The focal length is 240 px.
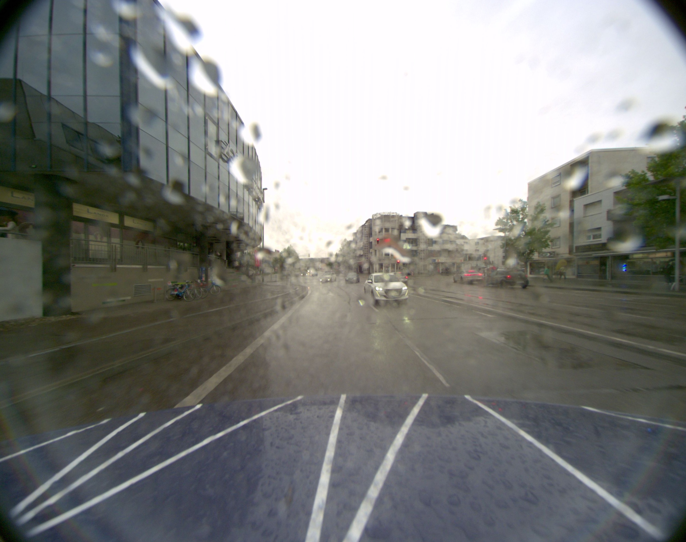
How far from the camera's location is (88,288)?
9.85 m

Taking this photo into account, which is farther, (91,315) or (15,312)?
(91,315)

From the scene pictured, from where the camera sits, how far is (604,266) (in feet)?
87.5

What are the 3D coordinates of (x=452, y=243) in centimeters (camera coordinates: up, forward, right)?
(955, 7509, 3387)

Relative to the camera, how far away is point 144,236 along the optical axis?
15149 mm

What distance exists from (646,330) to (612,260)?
2489 centimetres

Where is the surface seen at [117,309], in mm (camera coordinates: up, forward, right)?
(-1584, 10621, -10021)

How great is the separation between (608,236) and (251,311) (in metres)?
33.2

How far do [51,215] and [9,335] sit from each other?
428 centimetres

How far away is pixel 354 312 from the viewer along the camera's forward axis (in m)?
9.92

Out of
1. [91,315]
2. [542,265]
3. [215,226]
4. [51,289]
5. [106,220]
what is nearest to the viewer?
[51,289]

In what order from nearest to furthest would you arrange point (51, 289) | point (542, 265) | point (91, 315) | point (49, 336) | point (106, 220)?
1. point (49, 336)
2. point (51, 289)
3. point (91, 315)
4. point (106, 220)
5. point (542, 265)

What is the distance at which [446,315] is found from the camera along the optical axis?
8722 mm

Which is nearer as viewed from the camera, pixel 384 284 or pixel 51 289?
pixel 51 289

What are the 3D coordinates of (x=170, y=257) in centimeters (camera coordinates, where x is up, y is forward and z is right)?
(92, 1407, -1018)

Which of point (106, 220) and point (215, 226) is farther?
point (215, 226)

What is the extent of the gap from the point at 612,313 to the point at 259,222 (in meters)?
23.2

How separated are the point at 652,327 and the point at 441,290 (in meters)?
14.1

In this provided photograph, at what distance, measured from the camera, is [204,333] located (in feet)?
20.8

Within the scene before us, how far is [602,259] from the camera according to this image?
884 inches

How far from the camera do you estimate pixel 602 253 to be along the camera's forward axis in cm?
2422

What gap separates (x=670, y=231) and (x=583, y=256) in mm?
12036

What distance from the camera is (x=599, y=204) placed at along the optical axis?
81.4 ft
